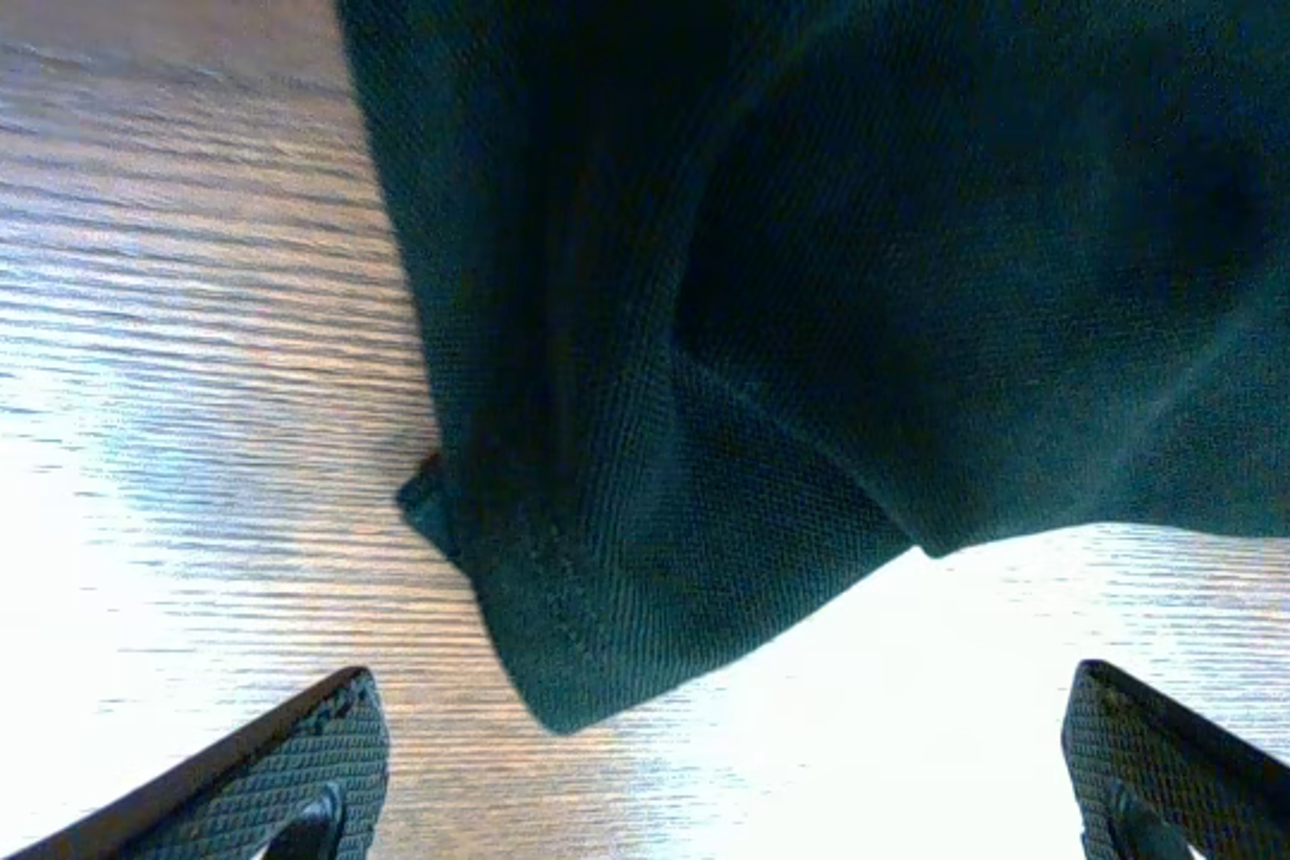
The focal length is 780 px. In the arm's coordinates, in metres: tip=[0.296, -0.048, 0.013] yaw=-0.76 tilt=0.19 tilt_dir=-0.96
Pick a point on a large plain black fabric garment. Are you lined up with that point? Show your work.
Large plain black fabric garment: at (944, 275)
Where the gripper would land: (700, 604)
Gap right in the picture: about 0.034 m
Gap up in the picture: about 0.045 m
Picture right, in the arm's axes = (cos(yaw), sin(yaw)) = (cos(-0.76), sin(-0.76)) = (0.725, -0.689)
Picture up, in the arm's axes = (-sin(yaw), cos(yaw)) = (0.689, 0.725)
Move = gap right * picture right + gap up * picture up = 0.034 * (0.725, -0.689) + 0.045 * (0.689, 0.725) = (0.056, 0.009) m
New position = tip + move = (0.296, -0.048) + (0.056, 0.009) = (0.352, -0.039) m
Distance to move = sqrt(0.056^2 + 0.009^2) = 0.057 m
Lined up (within 0.02 m)? 0.057 >= 0.02, so no
